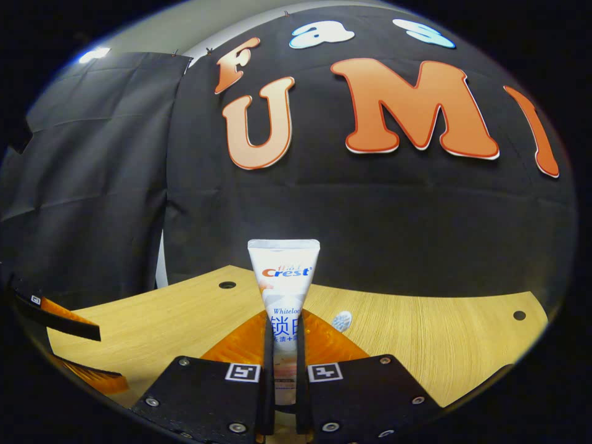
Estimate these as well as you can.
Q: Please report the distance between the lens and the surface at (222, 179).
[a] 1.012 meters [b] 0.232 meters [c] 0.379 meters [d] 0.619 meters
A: d
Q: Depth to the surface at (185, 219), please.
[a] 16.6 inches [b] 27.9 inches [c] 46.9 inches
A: b
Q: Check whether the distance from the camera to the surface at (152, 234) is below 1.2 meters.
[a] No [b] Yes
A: b
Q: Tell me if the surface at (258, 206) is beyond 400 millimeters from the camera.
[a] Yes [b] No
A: a
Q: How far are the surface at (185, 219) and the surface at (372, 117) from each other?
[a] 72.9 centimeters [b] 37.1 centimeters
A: a
